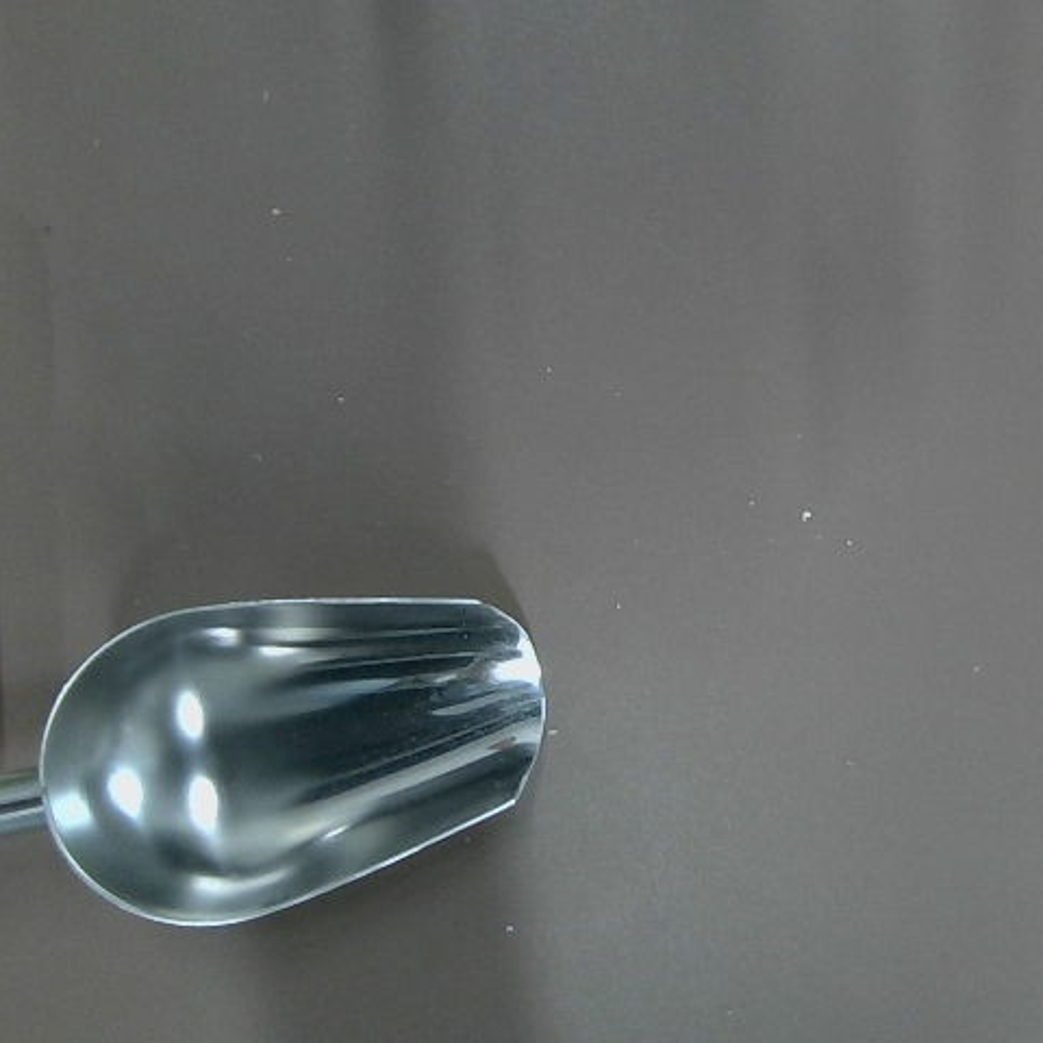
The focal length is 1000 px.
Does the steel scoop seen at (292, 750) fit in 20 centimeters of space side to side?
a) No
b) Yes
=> b
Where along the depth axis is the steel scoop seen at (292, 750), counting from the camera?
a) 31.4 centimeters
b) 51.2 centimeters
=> a
